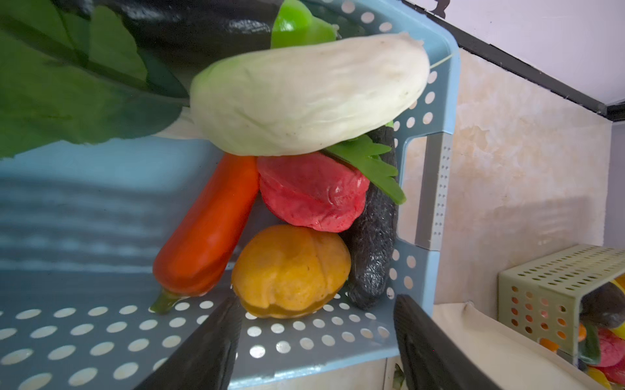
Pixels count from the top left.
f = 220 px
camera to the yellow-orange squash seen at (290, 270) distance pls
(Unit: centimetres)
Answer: 13.1cm.
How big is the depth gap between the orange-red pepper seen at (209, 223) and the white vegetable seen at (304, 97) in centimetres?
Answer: 4.2cm.
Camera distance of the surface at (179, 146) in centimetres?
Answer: 16.1cm.
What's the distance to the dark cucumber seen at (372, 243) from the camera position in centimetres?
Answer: 16.9cm.
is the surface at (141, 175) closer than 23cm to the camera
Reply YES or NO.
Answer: YES.
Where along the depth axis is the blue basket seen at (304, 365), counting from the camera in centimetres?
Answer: 12.2cm.
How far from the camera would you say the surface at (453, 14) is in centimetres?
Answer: 28.5cm.
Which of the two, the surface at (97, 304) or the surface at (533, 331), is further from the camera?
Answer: The surface at (533, 331).
